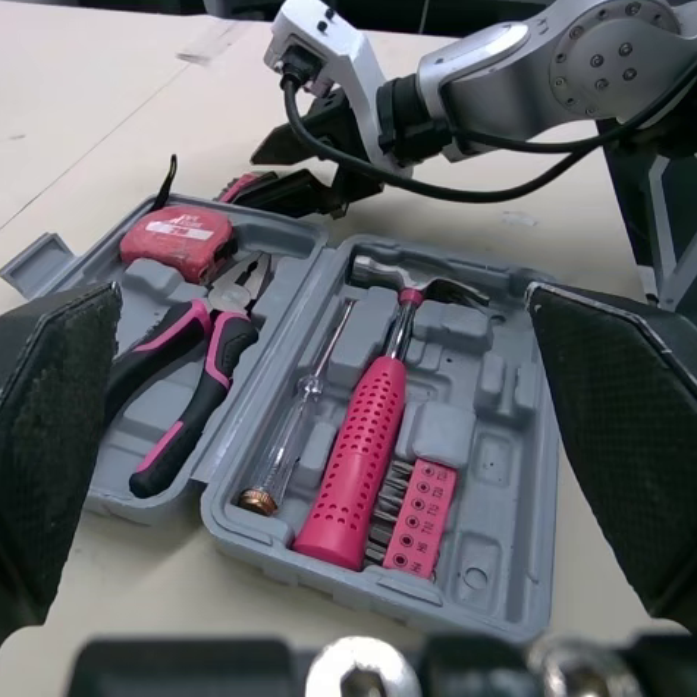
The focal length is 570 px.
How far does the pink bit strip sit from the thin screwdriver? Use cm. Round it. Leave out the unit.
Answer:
6
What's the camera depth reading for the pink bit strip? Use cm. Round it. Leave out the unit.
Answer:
20
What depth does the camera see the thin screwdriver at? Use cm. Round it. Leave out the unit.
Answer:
24
